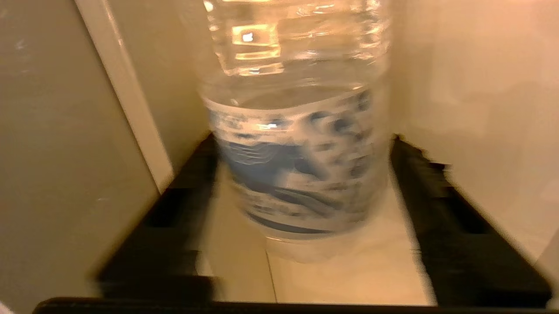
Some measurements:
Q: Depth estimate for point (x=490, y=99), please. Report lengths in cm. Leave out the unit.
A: 12.8
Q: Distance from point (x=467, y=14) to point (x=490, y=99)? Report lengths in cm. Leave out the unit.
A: 4.1
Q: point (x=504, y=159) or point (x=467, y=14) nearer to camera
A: point (x=467, y=14)
